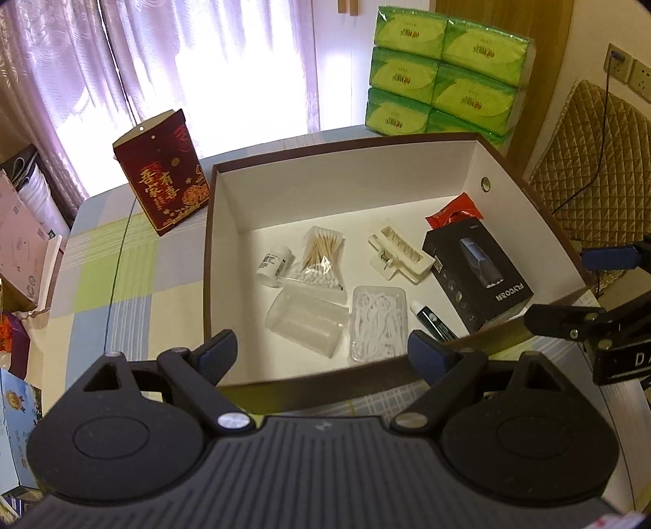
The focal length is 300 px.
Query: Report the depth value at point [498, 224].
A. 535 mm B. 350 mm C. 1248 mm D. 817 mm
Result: B
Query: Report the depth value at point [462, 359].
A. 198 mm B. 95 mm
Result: B
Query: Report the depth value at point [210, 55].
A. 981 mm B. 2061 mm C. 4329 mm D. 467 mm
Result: A
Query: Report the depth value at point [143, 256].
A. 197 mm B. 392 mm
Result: B
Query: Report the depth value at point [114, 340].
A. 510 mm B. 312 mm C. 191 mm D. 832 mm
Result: B
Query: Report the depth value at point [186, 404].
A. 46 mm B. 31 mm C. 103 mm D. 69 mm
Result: D
